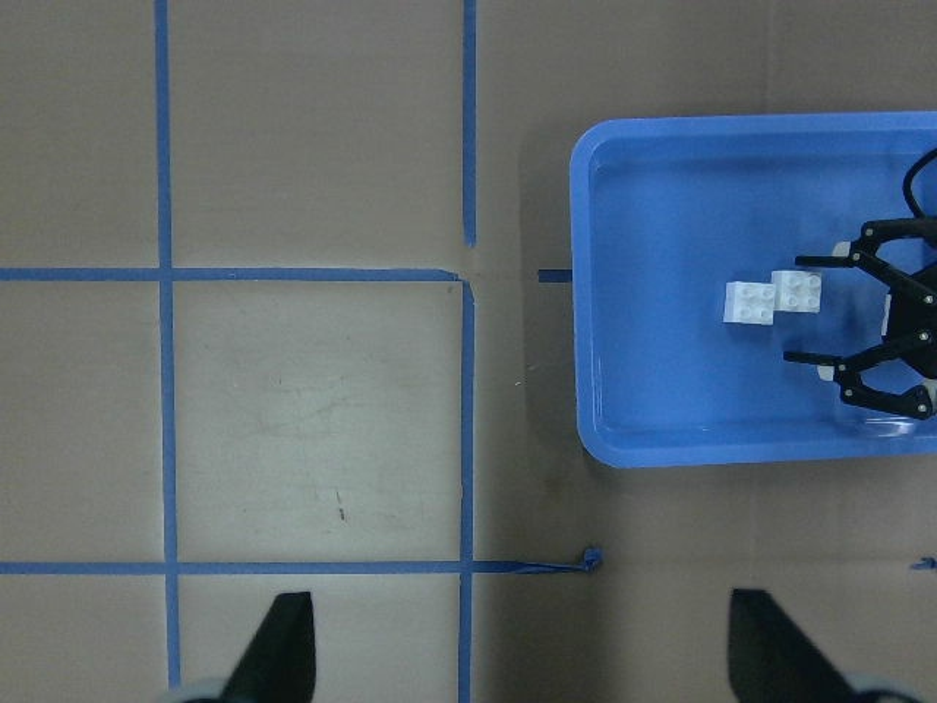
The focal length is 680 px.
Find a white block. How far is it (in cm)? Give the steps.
Pixel: (750, 300)
Edges: (725, 300), (773, 305)
Size in pixels = sqrt((773 - 725)^2 + (305 - 300)^2) = 48 px
True size: about 3.6 cm
Depth = focal length * true size / size in pixels = 680 * 3.6 / 48 = 51.0 cm
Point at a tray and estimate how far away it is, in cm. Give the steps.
Pixel: (691, 205)
Edges: (752, 115), (760, 460)
Size in pixels = sqrt((760 - 752)^2 + (460 - 115)^2) = 345 px
True size: about 26.2 cm
Depth = focal length * true size / size in pixels = 680 * 26.2 / 345 = 51.6 cm
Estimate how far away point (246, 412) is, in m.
0.547
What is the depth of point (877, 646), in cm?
57.0
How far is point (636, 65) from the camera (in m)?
0.536
